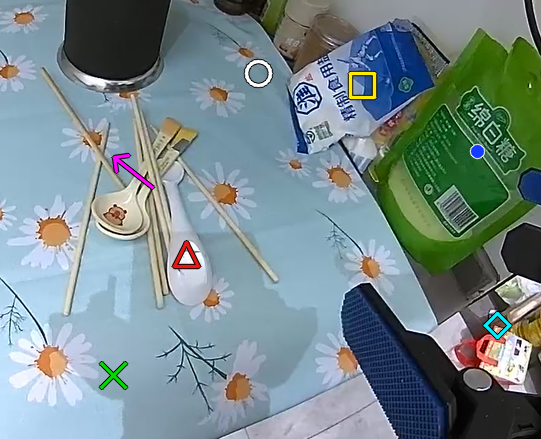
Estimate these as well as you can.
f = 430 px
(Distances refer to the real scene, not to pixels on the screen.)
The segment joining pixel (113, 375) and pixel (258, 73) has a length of 38 cm.
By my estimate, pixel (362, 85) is 45 cm from the camera.
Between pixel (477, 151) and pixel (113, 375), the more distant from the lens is pixel (477, 151).
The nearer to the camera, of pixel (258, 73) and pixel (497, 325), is pixel (258, 73).
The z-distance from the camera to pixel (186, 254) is 32 cm.
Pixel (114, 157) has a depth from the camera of 37 cm.
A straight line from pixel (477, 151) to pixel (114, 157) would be 34 cm long.
